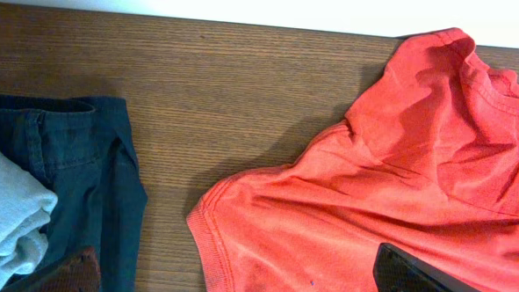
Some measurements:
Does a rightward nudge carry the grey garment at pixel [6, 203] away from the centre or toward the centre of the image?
toward the centre
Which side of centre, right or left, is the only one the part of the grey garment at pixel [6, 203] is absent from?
right
